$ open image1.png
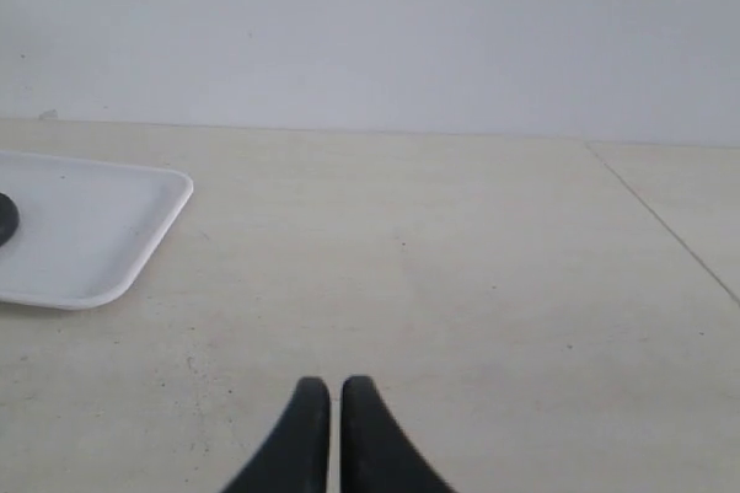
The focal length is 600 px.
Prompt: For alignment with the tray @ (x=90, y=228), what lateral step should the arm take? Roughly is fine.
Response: 19 cm to the left.

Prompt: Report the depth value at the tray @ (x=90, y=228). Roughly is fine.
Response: About 47 cm.

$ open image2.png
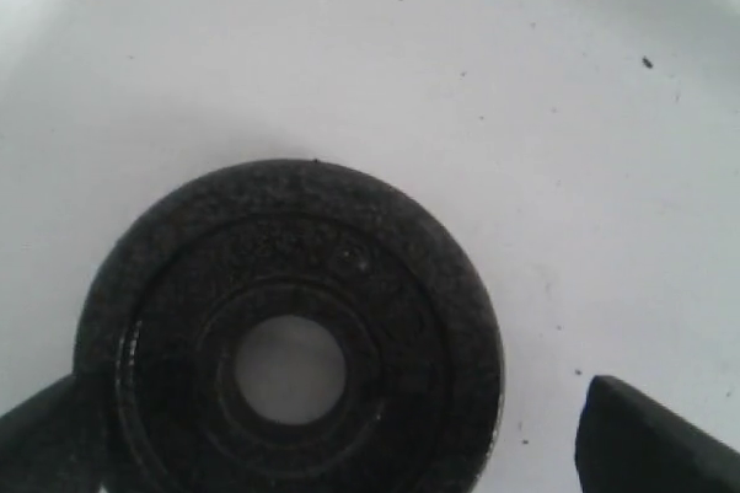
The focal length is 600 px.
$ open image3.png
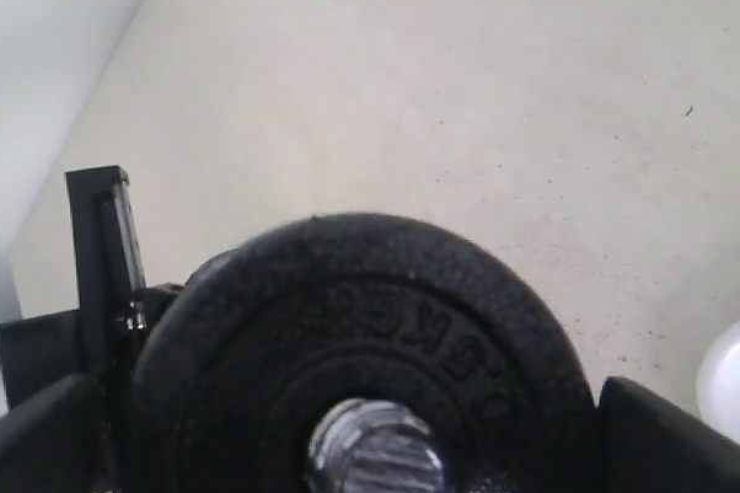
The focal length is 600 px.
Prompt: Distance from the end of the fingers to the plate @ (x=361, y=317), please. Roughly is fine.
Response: About 3 cm.

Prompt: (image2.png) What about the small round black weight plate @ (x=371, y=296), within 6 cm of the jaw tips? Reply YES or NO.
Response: YES.

